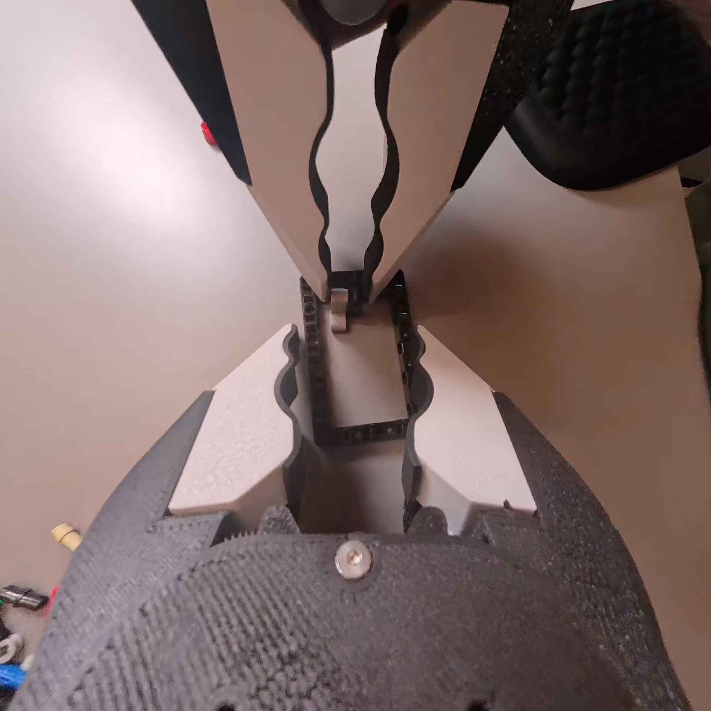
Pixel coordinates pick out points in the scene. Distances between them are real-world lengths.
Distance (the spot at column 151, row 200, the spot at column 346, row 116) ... 129 millimeters
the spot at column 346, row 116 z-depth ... 191 millimeters
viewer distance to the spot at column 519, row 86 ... 78 millimeters
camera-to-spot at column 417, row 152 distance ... 89 millimeters
